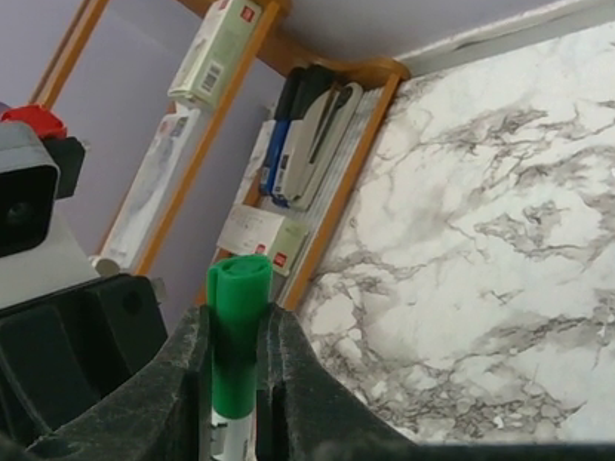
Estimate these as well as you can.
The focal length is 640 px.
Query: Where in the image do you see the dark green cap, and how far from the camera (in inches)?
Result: (x=236, y=329), 6 inches
